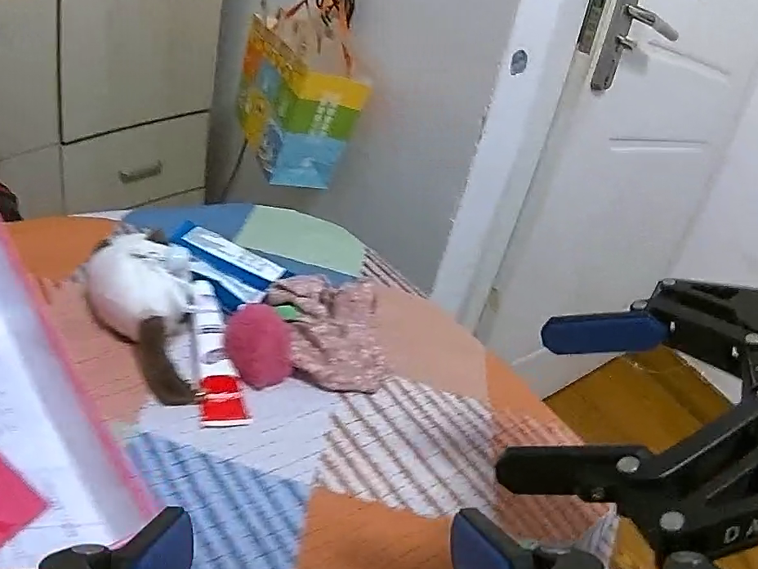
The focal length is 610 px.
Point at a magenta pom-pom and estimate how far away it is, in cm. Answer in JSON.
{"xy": [258, 345], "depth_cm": 40.1}
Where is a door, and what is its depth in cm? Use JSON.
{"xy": [653, 102], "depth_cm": 86.6}
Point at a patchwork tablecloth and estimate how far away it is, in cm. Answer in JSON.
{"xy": [228, 495], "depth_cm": 35.9}
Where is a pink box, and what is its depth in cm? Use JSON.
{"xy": [81, 396], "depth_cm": 26.0}
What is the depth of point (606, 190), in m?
0.961
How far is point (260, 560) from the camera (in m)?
0.330
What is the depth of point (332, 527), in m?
0.355
